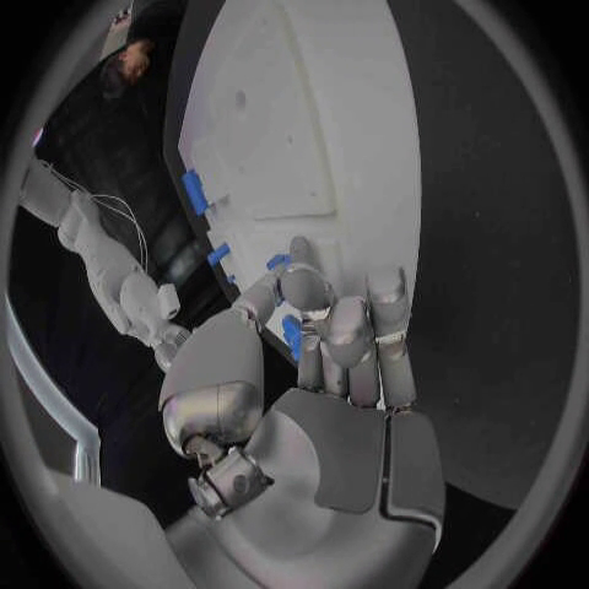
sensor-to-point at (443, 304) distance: 8.1 centimetres
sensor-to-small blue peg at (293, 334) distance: 24.2 centimetres
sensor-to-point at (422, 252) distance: 7.6 centimetres
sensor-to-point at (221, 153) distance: 14.8 centimetres
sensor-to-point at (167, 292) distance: 26.1 centimetres
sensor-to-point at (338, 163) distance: 8.4 centimetres
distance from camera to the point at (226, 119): 11.4 centimetres
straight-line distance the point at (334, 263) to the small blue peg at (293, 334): 13.8 centimetres
